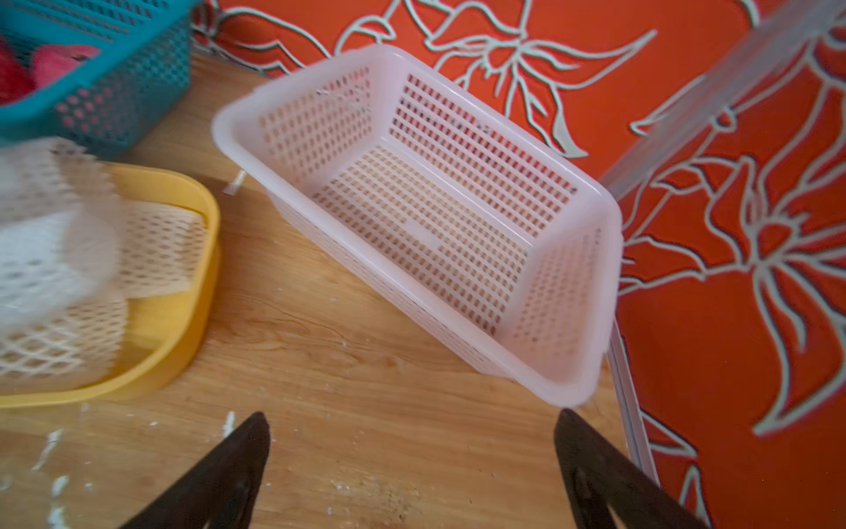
axial distance tip to the white basket near (465,221)	32 centimetres.
gripper-frame offset to the teal basket near (113,98)	26 centimetres left, 9 centimetres up, 22 centimetres forward.
the yellow tray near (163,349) depth along approach from the fingertips	7 centimetres.
the yellow tray sideways distance from gripper	15 centimetres left.
the white basket near (465,221) left-right relation to gripper	Right.
